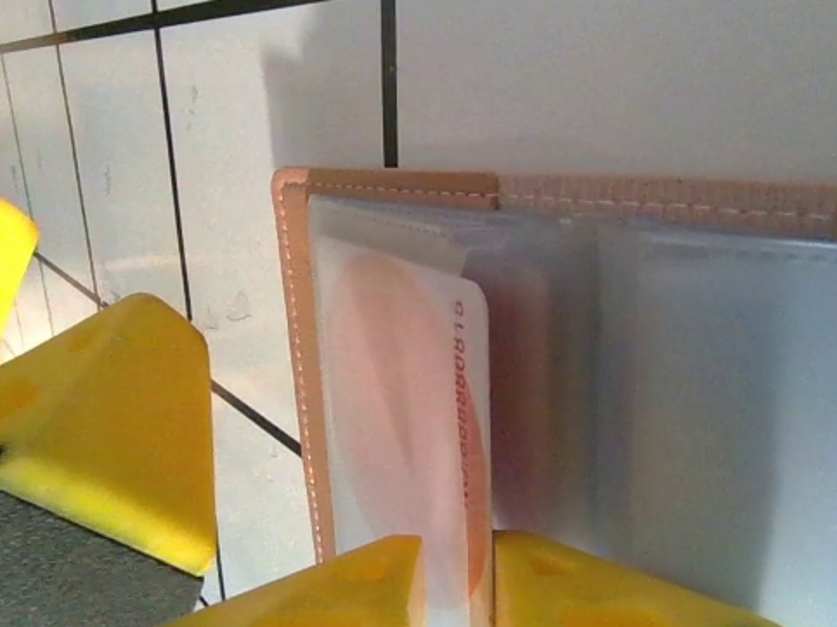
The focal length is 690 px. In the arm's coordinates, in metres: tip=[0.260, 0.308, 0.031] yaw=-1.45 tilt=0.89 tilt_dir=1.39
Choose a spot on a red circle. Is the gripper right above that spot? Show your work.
Red circle: pixel (408, 361)
Going straight down, the gripper lands at: (486, 551)
Gap right in the image ≈ -0.019 m
Gap up in the image ≈ 0.023 m
Image right, in the arm's axes = (cos(yaw), sin(yaw)) = (cos(-1.45), sin(-1.45)) = (0.121, -0.993)
Image up, in the arm's axes = (-sin(yaw), cos(yaw)) = (0.993, 0.121)
Move = gap right × image right + gap up × image up = -0.019 × (0.121, -0.993) + 0.023 × (0.993, 0.121) = (0.021, 0.022) m
New position = tip + move = (0.260, 0.308) + (0.021, 0.022) = (0.281, 0.330) m
Distance to move = √(0.021² + 0.022²) = 0.030 m
Lined up (within 0.02 m)? 0.030 ≥ 0.02, so no
